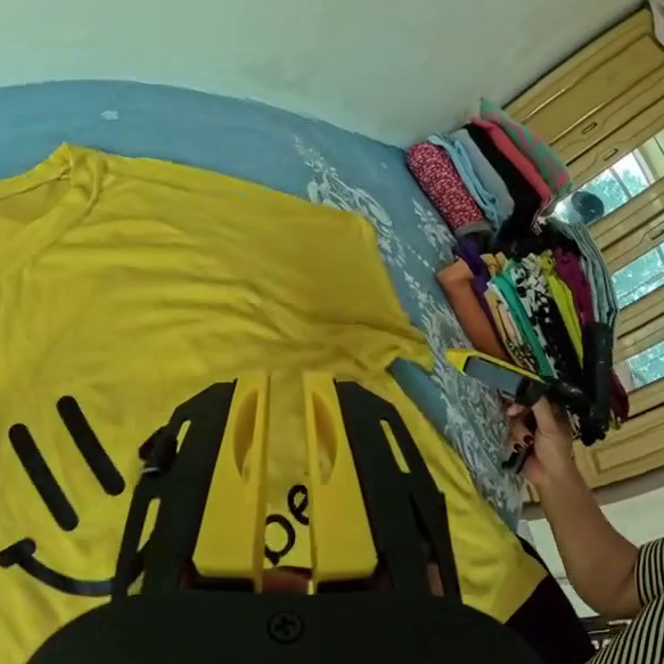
Seen from the camera, pixel (490, 531) lies at a depth of 0.470 m.
Between pixel (490, 531) and pixel (289, 109), the distance is 1.182 m.
The distance of pixel (141, 363) from pixel (286, 231) is about 0.322 m.
Pixel (286, 231) has a depth from the camera of 0.507 m.
